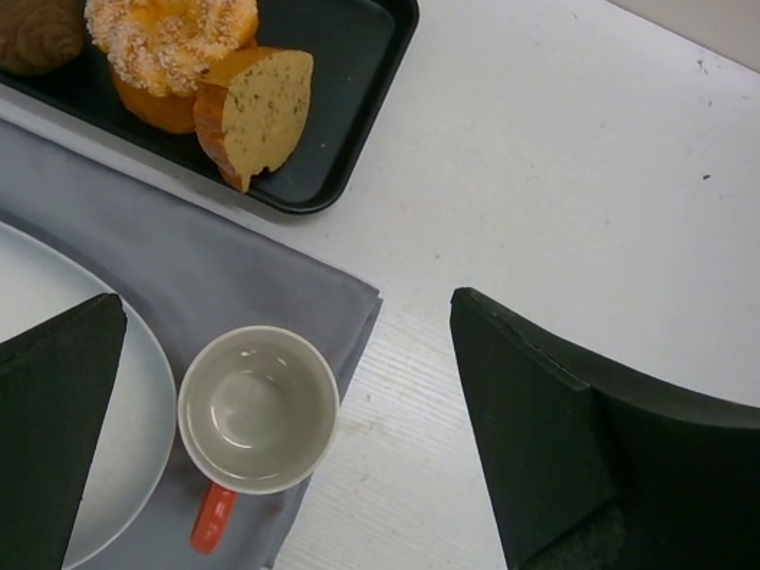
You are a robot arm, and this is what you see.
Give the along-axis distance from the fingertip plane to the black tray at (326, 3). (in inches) approx. 15.4 in
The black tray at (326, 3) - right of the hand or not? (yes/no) yes
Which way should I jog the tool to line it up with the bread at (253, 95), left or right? left
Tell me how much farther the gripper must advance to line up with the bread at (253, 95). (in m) approx. 0.221 m
